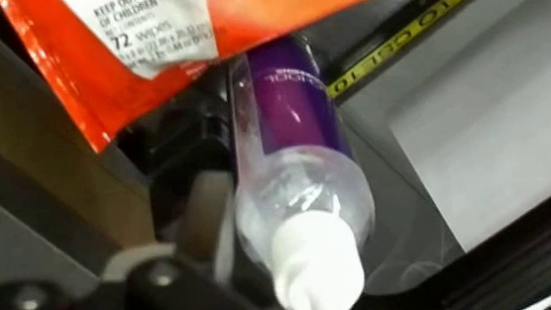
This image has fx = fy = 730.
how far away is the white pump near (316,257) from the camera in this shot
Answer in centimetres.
Roughly 21.1 cm

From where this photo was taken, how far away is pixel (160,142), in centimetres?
Roughly 37.6 cm

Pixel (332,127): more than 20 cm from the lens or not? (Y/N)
Y

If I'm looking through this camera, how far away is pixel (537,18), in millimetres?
Roughly 495 mm

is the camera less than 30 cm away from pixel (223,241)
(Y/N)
Y

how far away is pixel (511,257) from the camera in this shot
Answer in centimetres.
Roughly 30.6 cm

